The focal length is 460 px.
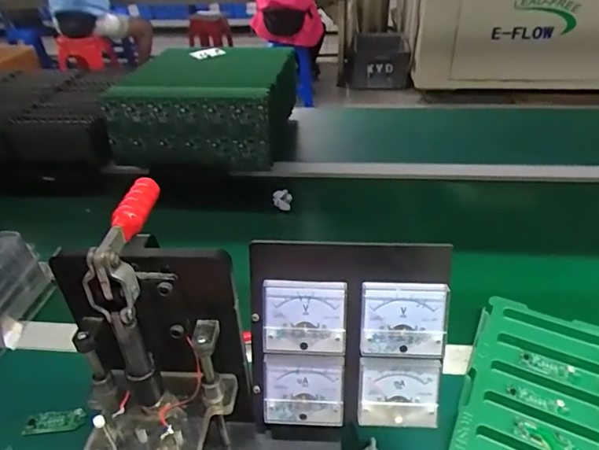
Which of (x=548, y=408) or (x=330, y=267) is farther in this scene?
(x=548, y=408)

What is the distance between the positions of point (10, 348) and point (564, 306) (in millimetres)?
716

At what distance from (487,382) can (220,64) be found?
836 mm

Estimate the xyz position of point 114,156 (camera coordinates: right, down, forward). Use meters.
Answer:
(-0.369, -0.137, 0.909)

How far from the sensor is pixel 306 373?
14.52 inches

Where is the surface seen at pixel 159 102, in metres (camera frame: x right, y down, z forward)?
(-0.249, -0.219, 0.816)

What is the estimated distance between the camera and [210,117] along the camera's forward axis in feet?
2.679

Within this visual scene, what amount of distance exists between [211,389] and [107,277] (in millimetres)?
128

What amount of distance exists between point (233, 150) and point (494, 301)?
50.5 centimetres

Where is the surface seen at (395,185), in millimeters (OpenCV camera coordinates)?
(182, -76, 869)

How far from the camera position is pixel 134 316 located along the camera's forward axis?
291 millimetres

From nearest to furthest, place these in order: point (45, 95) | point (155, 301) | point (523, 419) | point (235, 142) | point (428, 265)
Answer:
point (155, 301) → point (428, 265) → point (523, 419) → point (235, 142) → point (45, 95)

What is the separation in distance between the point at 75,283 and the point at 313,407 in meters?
0.206

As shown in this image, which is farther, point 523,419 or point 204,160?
point 204,160

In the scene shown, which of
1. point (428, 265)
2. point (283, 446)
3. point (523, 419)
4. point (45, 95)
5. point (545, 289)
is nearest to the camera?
point (428, 265)

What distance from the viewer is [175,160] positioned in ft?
2.881

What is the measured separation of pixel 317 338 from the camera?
1.164ft

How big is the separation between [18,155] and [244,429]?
0.828 metres

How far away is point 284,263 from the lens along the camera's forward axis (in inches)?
13.91

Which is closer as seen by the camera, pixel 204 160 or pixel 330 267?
pixel 330 267

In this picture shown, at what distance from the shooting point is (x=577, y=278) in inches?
25.13

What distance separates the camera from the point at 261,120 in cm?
80.9

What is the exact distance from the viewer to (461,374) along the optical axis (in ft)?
1.652
